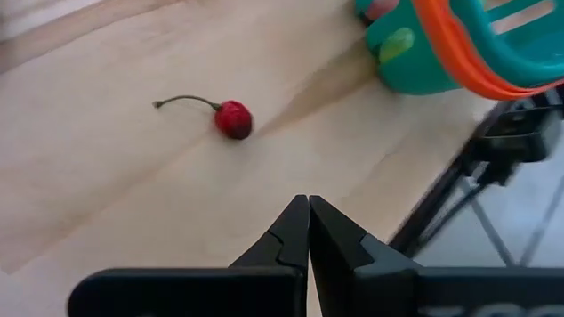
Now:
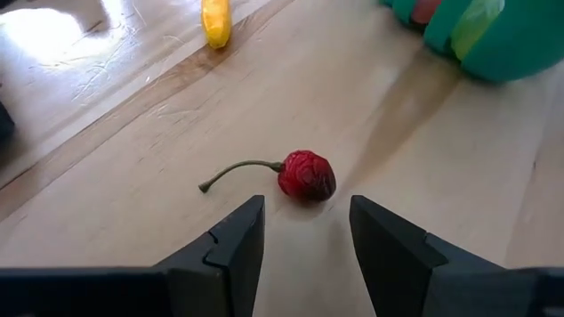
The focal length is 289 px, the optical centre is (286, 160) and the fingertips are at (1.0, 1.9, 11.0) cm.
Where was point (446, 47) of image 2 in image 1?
[375, 48]
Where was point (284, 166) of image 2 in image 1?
[221, 109]
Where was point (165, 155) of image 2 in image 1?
[130, 67]
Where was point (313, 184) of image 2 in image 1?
[236, 128]
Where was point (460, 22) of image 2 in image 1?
[389, 37]
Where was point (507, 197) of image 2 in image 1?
[360, 169]
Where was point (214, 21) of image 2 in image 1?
out of view
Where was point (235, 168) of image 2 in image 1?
[185, 98]
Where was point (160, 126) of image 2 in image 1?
[128, 40]
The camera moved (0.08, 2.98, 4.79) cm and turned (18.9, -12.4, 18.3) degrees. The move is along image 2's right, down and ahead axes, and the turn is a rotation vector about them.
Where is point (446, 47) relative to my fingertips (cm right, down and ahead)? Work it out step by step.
Match in image 1: (375, 48)
Lens distortion: small
Corrected for the turn = (375, 48) rotated by (-18.9, 12.4, -18.3) degrees = (412, 111)
Shift in y = 111 - 47 = 64 px
Pixels from centre = 111 - 160 = -49 px
Depth = (focal length × move down - pixels from centre × move ahead) / shift = (289 × 2.98 - (-49) × 4.79) / 64 = (861.22 - (-234.71)) / 64 = 1095.93 / 64 = 17.1 cm
Right of the camera = (x - centre x) × depth / focal length = (446 - 286) × 17.1 / 289 = 9.5 cm
Down from the camera = (y - centre y) × depth / focal length = (47 - 160) × 17.1 / 289 = -6.7 cm
Offset = (right, down, depth) - fingertips = (9.5, -6.7, 17.1) - (1.0, 1.9, 11.0) = (8.5, -8.6, 6.1) cm
Would closing now pinch that exact spot? no
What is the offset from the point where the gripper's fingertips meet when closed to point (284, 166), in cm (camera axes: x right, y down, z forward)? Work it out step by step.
Match in image 1: (221, 109)
Lens distortion: small
Corrected for the turn = (221, 109) rotated by (-18.9, 12.4, -18.3) degrees = (287, 217)
Shift in y = 217 - 166 = 51 px
Pixels from centre = 217 - 160 = 57 px
Depth = (focal length × move down - pixels from centre × move ahead) / shift = (289 × 2.98 - 57 × 4.79) / 51 = (861.22 - 273.03) / 51 = 588.19 / 51 = 11.5 cm
Right of the camera = (x - centre x) × depth / focal length = (284 - 286) × 11.5 / 289 = -0.1 cm
Down from the camera = (y - centre y) × depth / focal length = (166 - 160) × 11.5 / 289 = 0.2 cm
Offset = (right, down, depth) - fingertips = (-0.1, 0.2, 11.5) - (1.0, 1.9, 11.0) = (-1.1, -1.7, 0.5) cm
Would closing now pinch that exact spot? maybe
